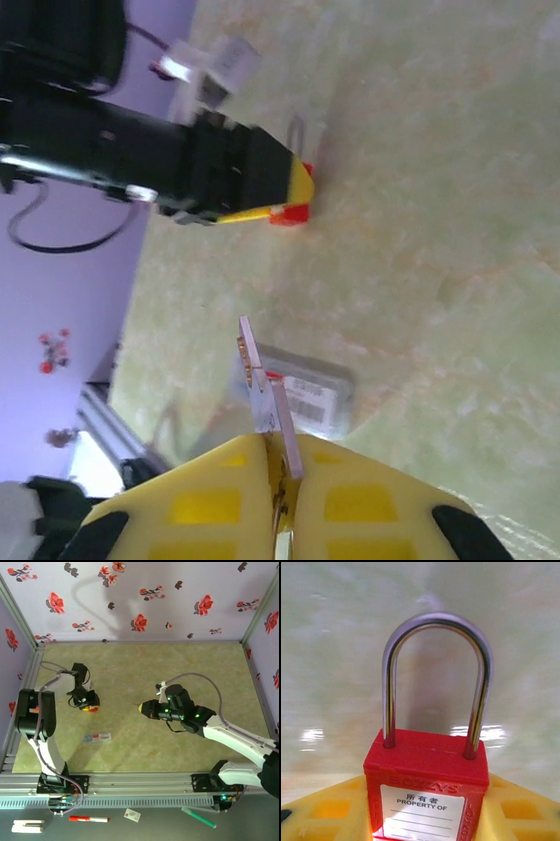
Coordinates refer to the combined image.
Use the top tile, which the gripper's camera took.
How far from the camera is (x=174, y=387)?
1.608 ft

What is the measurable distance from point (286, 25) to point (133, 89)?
0.32 metres

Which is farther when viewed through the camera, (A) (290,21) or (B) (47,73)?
(A) (290,21)

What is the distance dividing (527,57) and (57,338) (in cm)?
64.7

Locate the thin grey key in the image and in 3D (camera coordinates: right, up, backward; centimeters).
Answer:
(266, 396), at (-0.3, -2.3, -8.9)

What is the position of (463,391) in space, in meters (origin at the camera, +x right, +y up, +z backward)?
(0.103, -0.062, -0.255)

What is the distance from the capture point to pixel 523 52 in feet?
0.85

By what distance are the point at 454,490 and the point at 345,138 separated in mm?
256

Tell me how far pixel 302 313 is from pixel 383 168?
0.409 feet

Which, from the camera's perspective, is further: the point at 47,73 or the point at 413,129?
the point at 413,129

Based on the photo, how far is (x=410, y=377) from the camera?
0.921ft

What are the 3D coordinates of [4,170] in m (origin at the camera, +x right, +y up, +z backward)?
(-0.160, 0.063, -0.259)

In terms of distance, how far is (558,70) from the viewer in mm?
244

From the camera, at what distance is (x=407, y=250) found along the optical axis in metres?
0.30

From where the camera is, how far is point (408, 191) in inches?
11.96

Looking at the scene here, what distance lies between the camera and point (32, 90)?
236 millimetres

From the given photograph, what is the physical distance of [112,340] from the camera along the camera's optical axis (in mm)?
706

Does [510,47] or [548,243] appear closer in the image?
[548,243]
